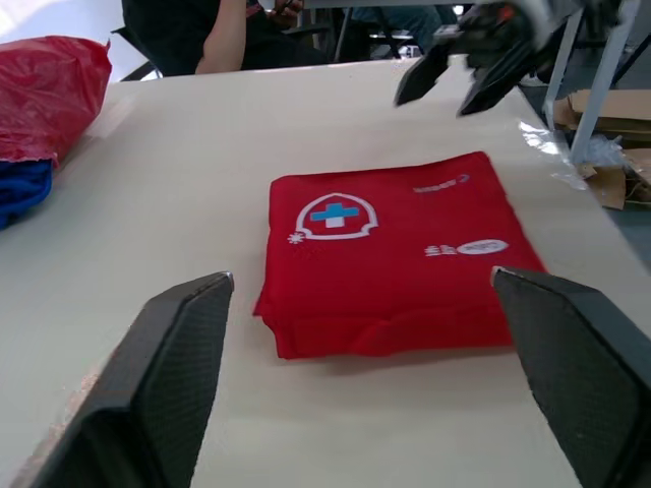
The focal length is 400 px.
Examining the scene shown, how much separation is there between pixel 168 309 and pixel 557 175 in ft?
1.303

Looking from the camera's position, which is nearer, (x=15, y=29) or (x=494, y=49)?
(x=494, y=49)

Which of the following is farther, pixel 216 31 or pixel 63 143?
pixel 216 31

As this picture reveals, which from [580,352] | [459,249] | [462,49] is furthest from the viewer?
[462,49]

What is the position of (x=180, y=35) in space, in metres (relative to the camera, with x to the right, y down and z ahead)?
(-0.322, -0.467, 0.861)

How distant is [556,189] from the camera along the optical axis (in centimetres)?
35.7

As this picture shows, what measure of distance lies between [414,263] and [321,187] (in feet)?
0.342

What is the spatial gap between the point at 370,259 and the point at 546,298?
6.57 inches

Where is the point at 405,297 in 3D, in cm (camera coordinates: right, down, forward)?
(4.4, 2.8, 22.5)

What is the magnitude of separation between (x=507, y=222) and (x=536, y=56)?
0.136 m

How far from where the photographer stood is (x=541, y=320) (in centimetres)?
8.0

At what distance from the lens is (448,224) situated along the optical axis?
0.265 meters

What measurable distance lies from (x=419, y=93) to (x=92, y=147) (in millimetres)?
412

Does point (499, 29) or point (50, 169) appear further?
point (50, 169)

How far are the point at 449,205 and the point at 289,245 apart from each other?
11.6 centimetres

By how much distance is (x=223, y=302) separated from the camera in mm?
94

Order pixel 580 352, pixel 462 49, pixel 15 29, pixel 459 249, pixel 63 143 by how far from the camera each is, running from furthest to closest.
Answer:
pixel 15 29, pixel 63 143, pixel 462 49, pixel 459 249, pixel 580 352

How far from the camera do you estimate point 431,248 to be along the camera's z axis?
248mm

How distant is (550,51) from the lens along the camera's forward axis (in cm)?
29.6

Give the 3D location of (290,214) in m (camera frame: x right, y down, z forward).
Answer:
(-0.026, -0.024, 0.287)

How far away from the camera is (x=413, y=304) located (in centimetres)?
22.3

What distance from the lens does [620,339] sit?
0.063 metres

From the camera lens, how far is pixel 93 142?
51.7 cm
